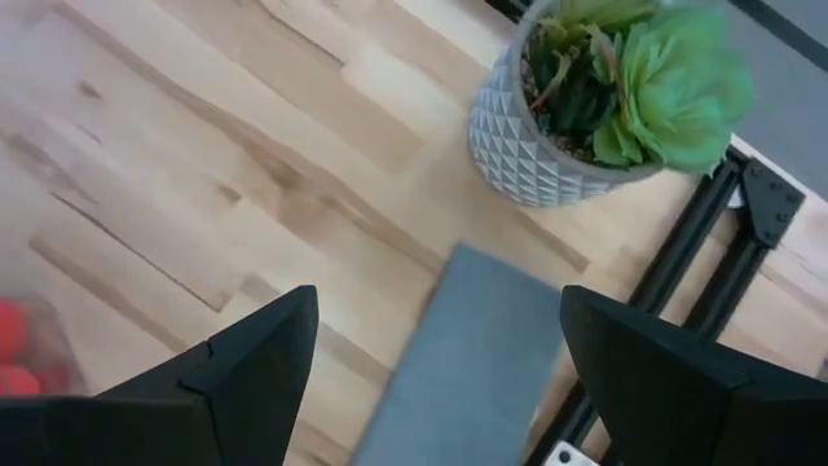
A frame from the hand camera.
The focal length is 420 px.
Question: Along the gripper frame's vertical axis, how far is the red fruit located at 21,383 from where the gripper points? Tell me briefly.
Answer: 147 millimetres down in the wrist view.

Question: From the fingertips, how would one move along the gripper's axes to arrive at the potted plant located at 616,96? Reply in plain English.
Answer: 98 millimetres right, 44 millimetres up and 138 millimetres forward, relative to the hand.

Question: How far does the arm still need to advance before the fingertips are even with the red fruit located at 21,383? Tell me briefly.
Answer: Around 139 millimetres to go.

Question: How far should you strafe to line up with the red fruit located at 21,383? Tell me briefly.
Answer: About 282 millimetres left.

